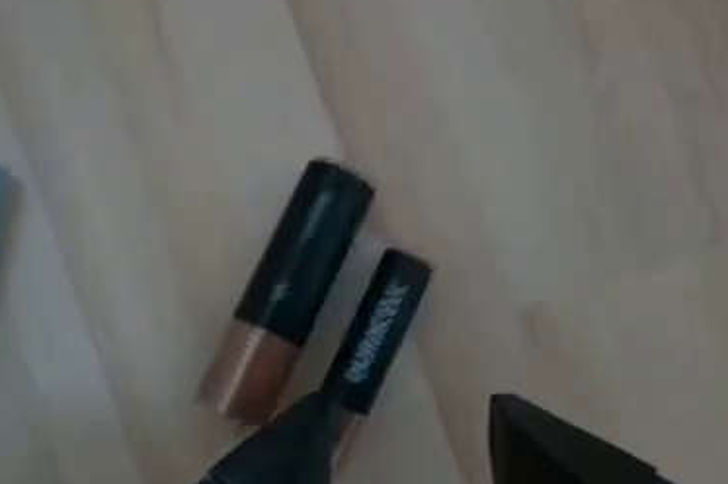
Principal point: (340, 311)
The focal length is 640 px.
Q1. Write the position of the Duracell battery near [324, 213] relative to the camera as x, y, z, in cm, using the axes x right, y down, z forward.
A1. (-0.3, -1.7, 11.0)

